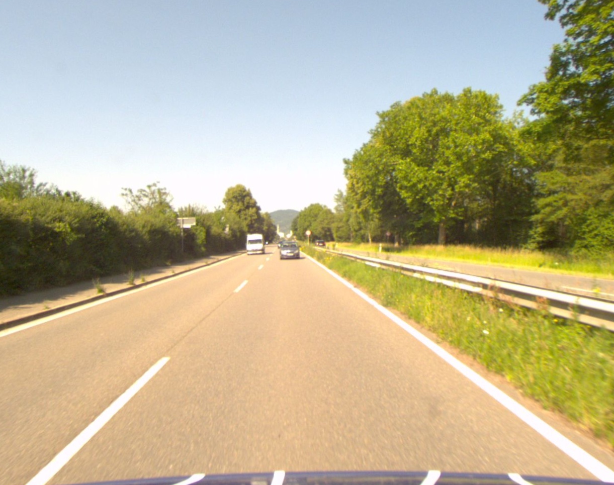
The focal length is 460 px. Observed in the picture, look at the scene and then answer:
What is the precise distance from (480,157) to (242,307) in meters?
44.9

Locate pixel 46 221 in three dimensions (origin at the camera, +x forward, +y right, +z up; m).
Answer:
(15.30, -9.07, 0.72)

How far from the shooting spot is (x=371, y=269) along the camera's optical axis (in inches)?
614

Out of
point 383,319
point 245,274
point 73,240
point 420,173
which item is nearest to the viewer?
point 383,319

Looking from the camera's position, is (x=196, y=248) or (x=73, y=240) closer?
(x=73, y=240)

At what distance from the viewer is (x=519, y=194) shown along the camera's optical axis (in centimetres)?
5027

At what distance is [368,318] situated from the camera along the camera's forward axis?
9320mm

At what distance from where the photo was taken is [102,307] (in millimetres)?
12567

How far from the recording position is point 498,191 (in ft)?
183

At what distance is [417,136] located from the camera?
149ft

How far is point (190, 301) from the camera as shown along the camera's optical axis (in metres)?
13.0

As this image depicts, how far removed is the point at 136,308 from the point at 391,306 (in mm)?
6710

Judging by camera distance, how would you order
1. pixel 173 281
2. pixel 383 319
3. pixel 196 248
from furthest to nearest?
1. pixel 196 248
2. pixel 173 281
3. pixel 383 319

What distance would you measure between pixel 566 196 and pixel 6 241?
41.1m

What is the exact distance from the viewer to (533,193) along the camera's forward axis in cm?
4963

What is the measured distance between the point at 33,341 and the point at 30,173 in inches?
508

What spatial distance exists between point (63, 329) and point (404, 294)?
716cm

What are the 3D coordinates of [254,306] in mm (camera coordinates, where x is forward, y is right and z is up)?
(11356, -1350, -1610)

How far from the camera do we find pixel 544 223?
44.1 meters

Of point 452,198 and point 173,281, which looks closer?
point 173,281

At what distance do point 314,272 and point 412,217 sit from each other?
1362 inches

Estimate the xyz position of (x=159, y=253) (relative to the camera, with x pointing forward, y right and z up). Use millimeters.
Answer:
(29148, -9714, -717)

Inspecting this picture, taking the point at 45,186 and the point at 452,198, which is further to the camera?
the point at 452,198
